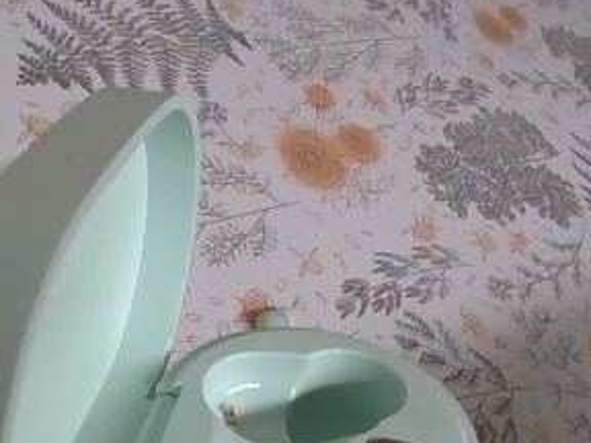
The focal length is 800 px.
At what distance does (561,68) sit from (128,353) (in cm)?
65.2

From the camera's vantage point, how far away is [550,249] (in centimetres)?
52.2

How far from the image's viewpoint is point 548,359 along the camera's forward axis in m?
0.455

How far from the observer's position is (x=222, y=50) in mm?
486

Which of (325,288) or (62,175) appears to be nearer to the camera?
(62,175)

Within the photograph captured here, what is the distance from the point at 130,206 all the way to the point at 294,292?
0.986 ft

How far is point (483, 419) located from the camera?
1.322 ft

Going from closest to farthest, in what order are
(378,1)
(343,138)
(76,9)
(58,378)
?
1. (58,378)
2. (76,9)
3. (343,138)
4. (378,1)

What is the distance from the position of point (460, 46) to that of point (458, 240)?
0.679 ft

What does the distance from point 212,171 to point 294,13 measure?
0.174 meters

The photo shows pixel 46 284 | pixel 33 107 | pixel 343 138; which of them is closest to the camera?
pixel 46 284

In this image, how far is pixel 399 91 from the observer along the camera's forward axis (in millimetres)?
550

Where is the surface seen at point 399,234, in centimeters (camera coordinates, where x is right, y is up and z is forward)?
(5.9, -0.8, 45.9)

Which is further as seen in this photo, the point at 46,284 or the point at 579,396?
the point at 579,396

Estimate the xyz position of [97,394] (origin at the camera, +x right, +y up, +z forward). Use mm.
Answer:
(-24, -21, 94)

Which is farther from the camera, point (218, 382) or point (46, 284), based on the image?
point (218, 382)

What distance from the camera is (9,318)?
56 mm

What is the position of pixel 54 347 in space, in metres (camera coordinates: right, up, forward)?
(-0.025, -0.013, 0.082)

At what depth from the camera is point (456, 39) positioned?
0.631m

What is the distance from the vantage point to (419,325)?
0.422 metres

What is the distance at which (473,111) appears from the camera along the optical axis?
1.902 feet

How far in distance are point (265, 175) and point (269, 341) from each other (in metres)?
0.335

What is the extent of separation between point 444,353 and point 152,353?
0.335 m
